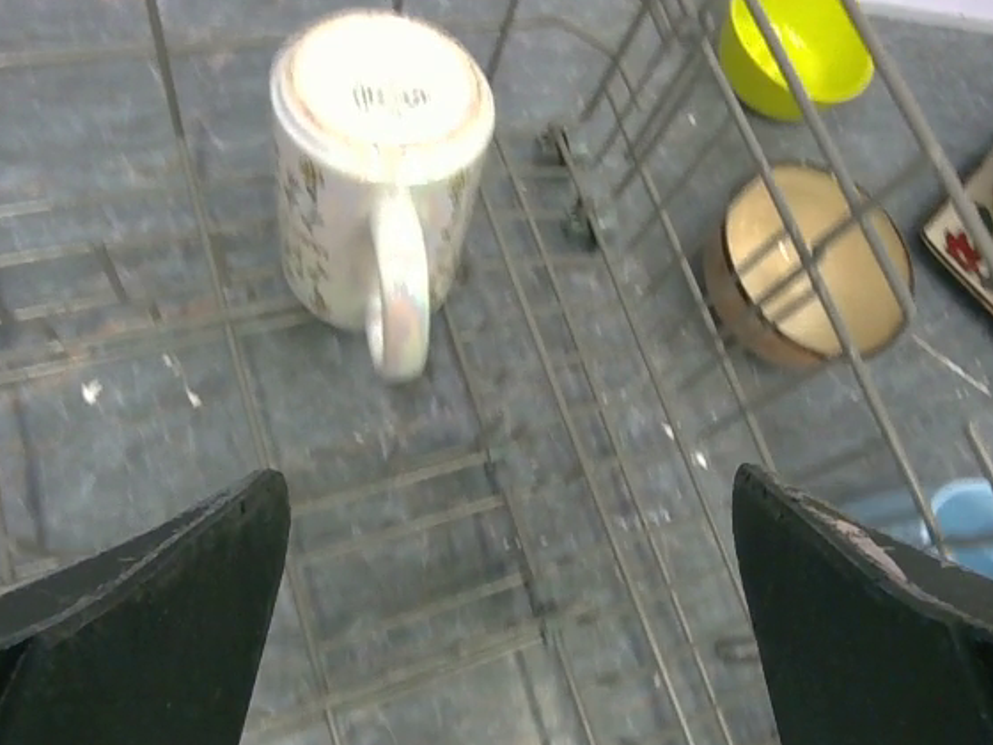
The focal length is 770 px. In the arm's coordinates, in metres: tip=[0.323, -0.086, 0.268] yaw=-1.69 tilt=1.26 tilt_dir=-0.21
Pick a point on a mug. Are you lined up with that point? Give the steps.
Mug: at (382, 101)
Where the gripper would land if lowered vertically: (374, 604)
Gap right in the picture ≈ -0.024 m
Gap up in the picture ≈ 0.170 m
Picture right, in the arm's axes = (cos(yaw), sin(yaw)) = (cos(-1.69), sin(-1.69)) = (-0.119, -0.993)
Picture up, in the arm's axes = (-sin(yaw), cos(yaw)) = (0.993, -0.119)
Move = gap right × picture right + gap up × picture up = -0.024 × (-0.119, -0.993) + 0.170 × (0.993, -0.119) = (0.172, 0.004) m
Target = tip + move = (0.323, -0.086) + (0.172, 0.004) = (0.495, -0.082) m
Distance to move = √(0.172² + 0.004²) = 0.172 m
Lined up (within 0.02 m)? 0.172 ≥ 0.02, so no
